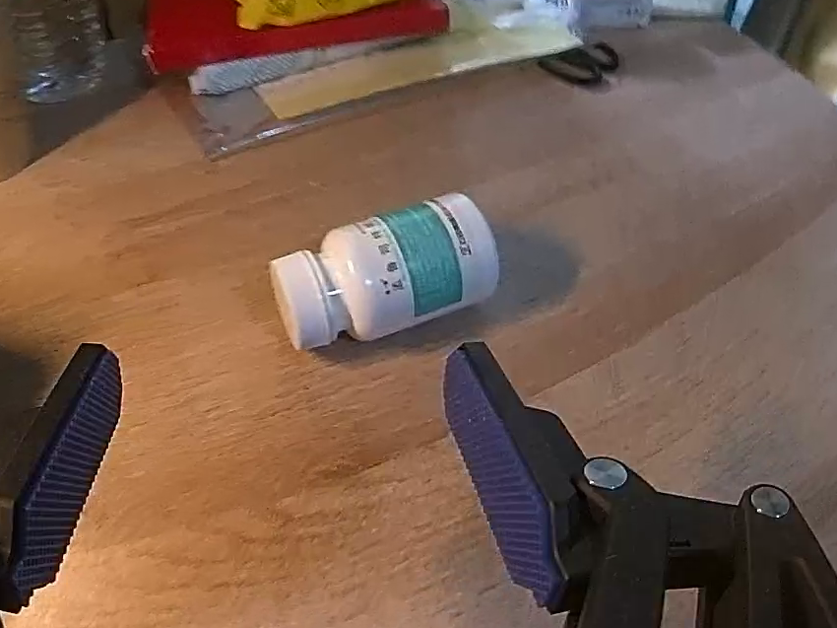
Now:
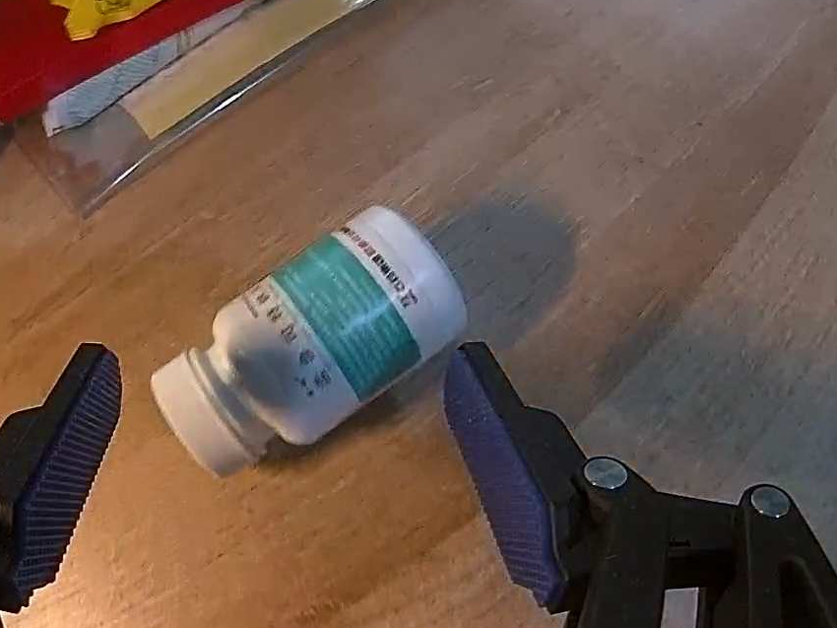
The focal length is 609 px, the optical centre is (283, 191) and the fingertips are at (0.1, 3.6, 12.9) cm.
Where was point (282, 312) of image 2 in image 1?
[382, 235]
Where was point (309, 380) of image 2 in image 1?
[390, 282]
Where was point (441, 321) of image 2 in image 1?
[482, 279]
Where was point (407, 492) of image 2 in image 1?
[425, 397]
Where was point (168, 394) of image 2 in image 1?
[286, 270]
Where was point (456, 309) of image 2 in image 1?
[493, 275]
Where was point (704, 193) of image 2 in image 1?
[680, 266]
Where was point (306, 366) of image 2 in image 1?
[390, 273]
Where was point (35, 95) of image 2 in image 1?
[192, 58]
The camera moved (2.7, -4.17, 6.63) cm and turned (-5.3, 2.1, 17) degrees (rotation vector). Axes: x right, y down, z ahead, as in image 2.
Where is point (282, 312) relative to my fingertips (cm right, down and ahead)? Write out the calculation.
In image 1: (382, 235)
Lens distortion: small
Corrected for the turn = (382, 235) rotated by (5.3, -2.1, -17) degrees = (360, 152)
Parallax in y = 152 - 312 = -160 px
Pixels from centre = 152 - 191 = -39 px
Depth = (focal length × move down - pixels from centre × move ahead) / parallax = (609 × (-4.17) - (-39) × 6.63) / (-160) = (-2539.53 - (-258.57)) / (-160) = -2280.96 / (-160) = 14.3 cm
Right of the camera = (x - centre x) × depth / focal length = (282 - 283) × 14.3 / 609 = 0.0 cm
Down from the camera = (y - centre y) × depth / focal length = (312 - 191) × 14.3 / 609 = 2.8 cm
From the fingertips = (right, down, depth) - fingertips = (0.0, 2.8, 14.3) - (0.1, 3.6, 12.9) = (-0.1, -0.8, 1.4) cm
Would closing now pinch that exact spot? maybe
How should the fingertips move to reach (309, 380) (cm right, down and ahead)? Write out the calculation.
In image 1: (390, 282)
Lens distortion: small
Corrected for the turn = (390, 282) rotated by (5.3, -2.1, -17) degrees = (380, 194)
Parallax in y = 194 - 380 = -186 px
Pixels from centre = 194 - 191 = 3 px
Depth = (focal length × move down - pixels from centre × move ahead) / parallax = (609 × (-4.17) - 3 × 6.63) / (-186) = (-2539.53 - 19.89) / (-186) = -2559.42 / (-186) = 13.8 cm
Right of the camera = (x - centre x) × depth / focal length = (309 - 283) × 13.8 / 609 = 0.6 cm
Down from the camera = (y - centre y) × depth / focal length = (380 - 191) × 13.8 / 609 = 4.3 cm
From the fingertips = (right, down, depth) - fingertips = (0.6, 4.3, 13.8) - (0.1, 3.6, 12.9) = (0.5, 0.7, 0.9) cm
Would closing now pinch that exact spot? maybe
